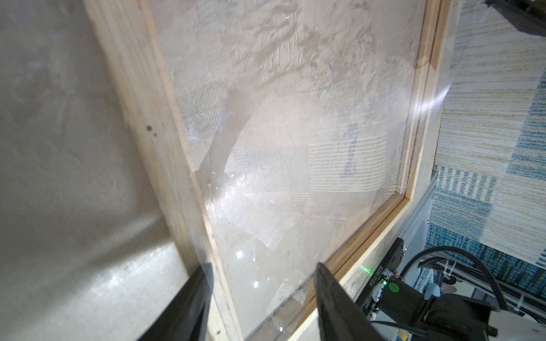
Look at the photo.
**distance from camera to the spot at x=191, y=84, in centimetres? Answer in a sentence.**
The spot at x=191, y=84 has a depth from the camera of 9 centimetres.

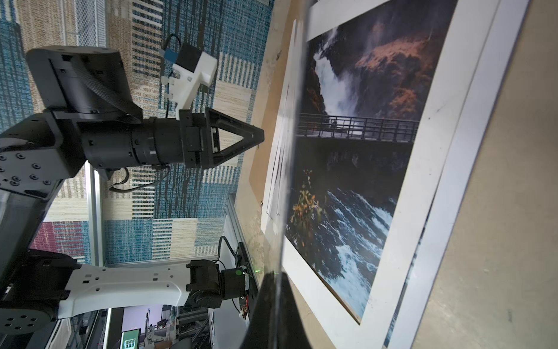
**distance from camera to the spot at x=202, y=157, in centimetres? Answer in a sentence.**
The spot at x=202, y=157 has a depth from the camera of 23 centimetres.

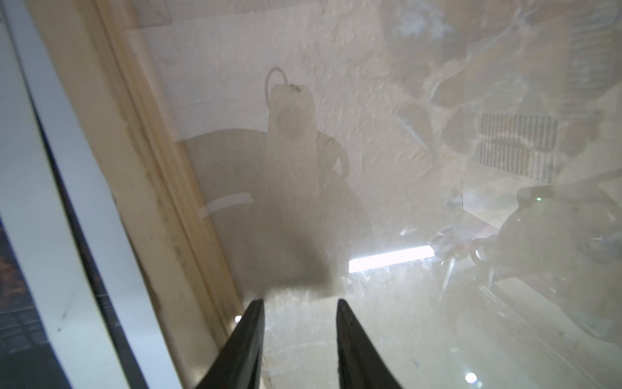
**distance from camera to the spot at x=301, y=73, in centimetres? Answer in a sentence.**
The spot at x=301, y=73 has a depth from the camera of 8 centimetres.

